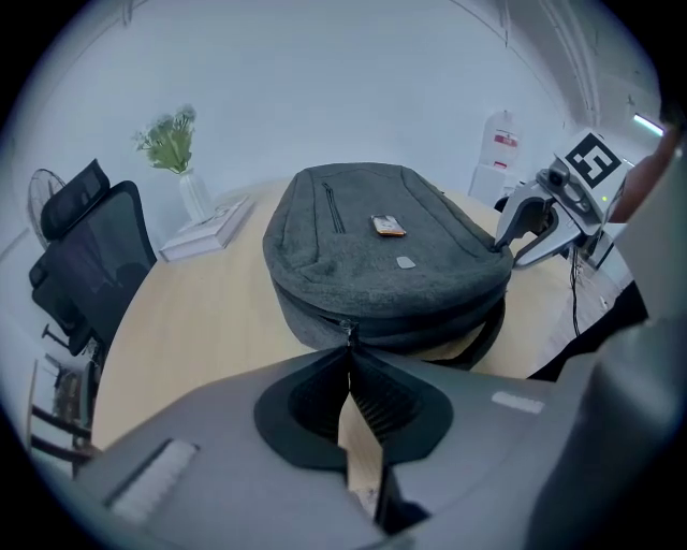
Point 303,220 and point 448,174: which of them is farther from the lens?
point 448,174
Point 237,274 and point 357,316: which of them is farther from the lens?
point 237,274
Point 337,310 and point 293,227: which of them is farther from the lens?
point 293,227
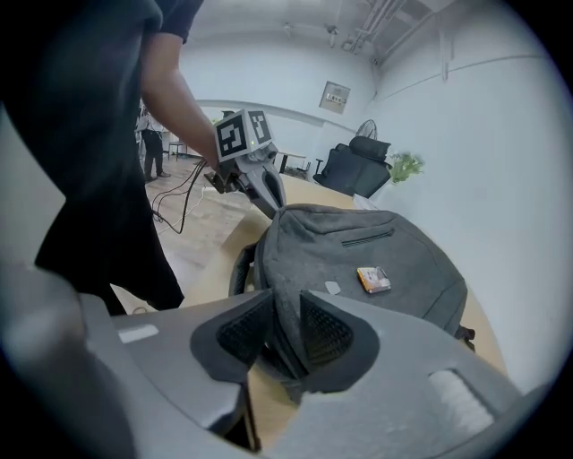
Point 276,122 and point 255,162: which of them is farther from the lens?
point 276,122
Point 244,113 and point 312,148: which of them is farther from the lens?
point 312,148
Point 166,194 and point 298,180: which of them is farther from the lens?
point 166,194
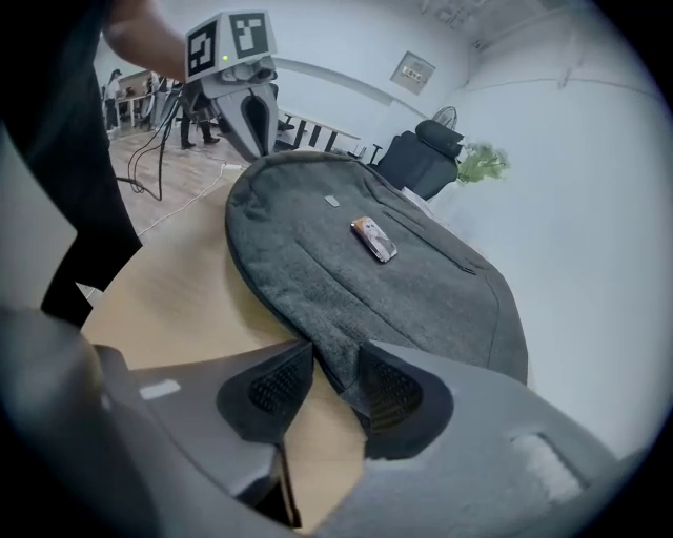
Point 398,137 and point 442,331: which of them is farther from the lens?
point 398,137
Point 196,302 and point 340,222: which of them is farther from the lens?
point 340,222
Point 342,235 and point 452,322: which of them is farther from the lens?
point 342,235
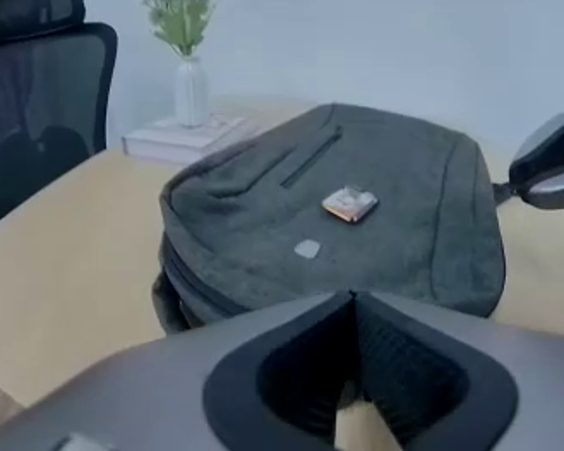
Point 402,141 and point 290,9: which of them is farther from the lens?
point 290,9
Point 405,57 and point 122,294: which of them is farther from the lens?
point 405,57
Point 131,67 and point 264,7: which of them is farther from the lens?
point 131,67
